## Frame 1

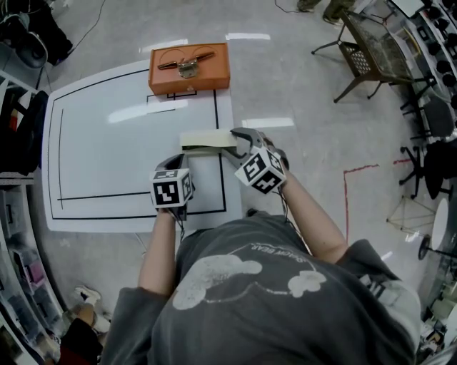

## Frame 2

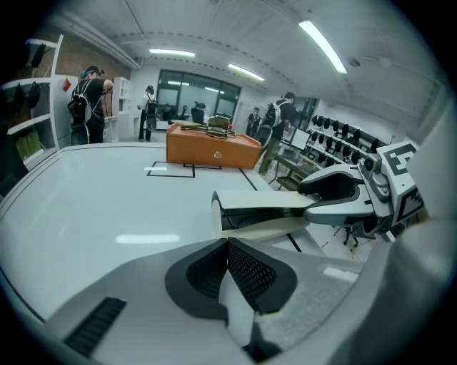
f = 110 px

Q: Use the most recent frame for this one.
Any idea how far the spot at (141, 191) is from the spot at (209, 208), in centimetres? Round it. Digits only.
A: 11
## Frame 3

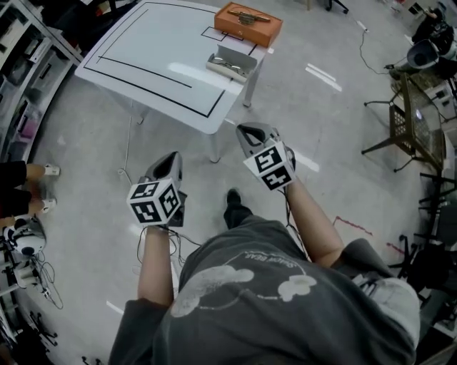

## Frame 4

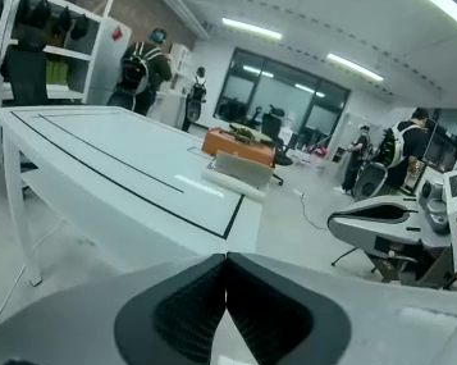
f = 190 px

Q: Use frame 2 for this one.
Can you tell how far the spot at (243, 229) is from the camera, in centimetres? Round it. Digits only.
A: 11
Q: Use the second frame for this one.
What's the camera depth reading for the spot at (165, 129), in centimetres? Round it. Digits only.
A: 380
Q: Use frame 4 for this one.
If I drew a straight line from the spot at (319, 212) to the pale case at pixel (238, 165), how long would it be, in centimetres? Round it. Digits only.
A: 251
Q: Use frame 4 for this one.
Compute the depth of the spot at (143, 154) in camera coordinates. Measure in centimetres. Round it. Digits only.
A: 46
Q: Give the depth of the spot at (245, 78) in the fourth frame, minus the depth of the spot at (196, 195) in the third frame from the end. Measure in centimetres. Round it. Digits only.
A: 439
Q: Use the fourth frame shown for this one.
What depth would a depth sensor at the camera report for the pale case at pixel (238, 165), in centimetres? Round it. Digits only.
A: 52
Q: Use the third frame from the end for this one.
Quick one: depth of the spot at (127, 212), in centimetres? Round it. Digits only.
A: 11
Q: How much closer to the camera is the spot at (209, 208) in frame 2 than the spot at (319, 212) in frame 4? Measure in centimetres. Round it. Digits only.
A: 247
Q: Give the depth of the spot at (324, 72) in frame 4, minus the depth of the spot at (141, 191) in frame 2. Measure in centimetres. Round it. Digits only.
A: 398
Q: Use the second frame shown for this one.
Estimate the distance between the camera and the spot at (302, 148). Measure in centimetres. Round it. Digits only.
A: 206
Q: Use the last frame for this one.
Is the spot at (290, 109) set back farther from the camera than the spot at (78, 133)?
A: yes
